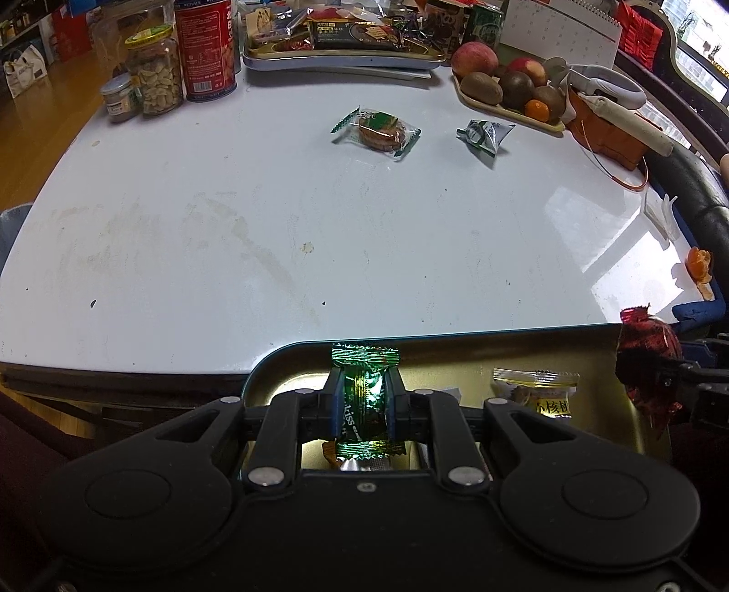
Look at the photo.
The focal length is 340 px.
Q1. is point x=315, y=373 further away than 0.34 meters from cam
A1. no

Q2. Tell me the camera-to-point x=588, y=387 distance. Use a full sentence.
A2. Point x=588, y=387 appears at a camera distance of 0.225 meters.

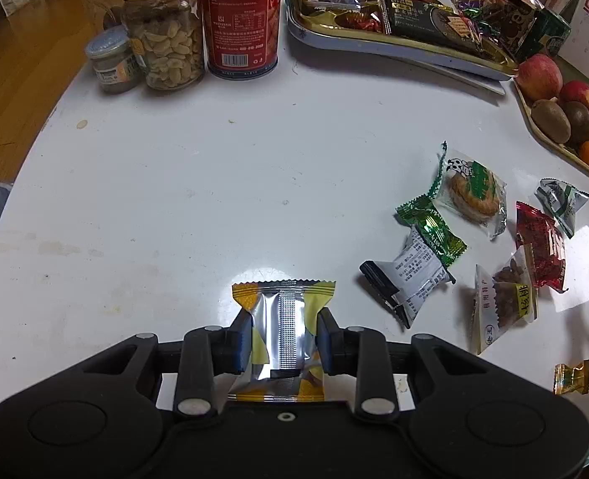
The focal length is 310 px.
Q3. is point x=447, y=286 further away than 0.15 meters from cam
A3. yes

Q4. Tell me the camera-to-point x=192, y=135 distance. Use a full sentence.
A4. Point x=192, y=135 appears at a camera distance of 0.246 meters.

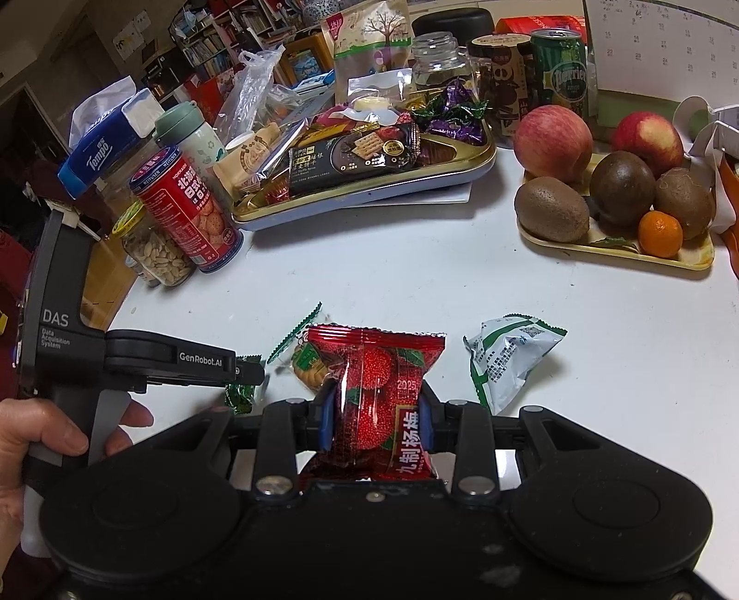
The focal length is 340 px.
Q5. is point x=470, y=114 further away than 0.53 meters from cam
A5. no

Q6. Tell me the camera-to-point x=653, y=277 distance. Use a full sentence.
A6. Point x=653, y=277 appears at a camera distance of 0.209 meters.

